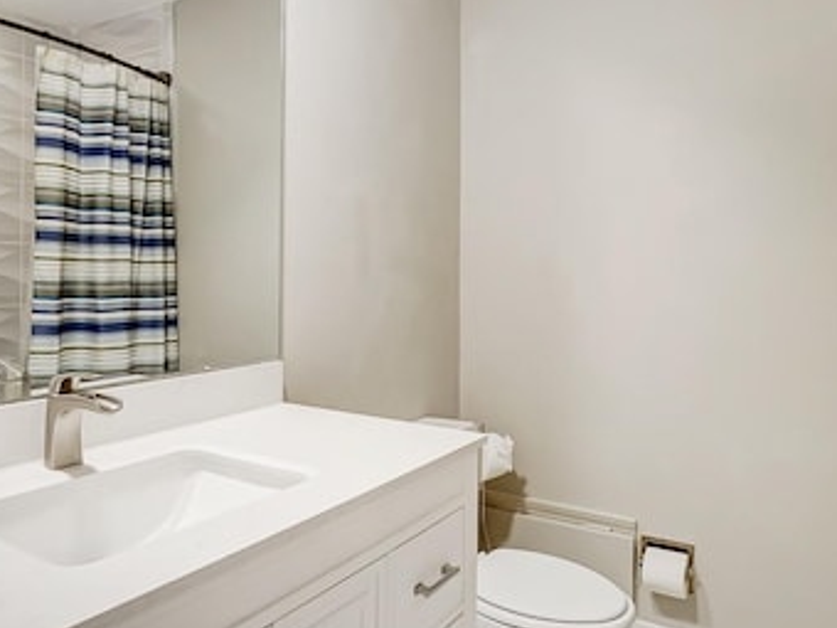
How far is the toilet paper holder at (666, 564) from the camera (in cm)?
212.3
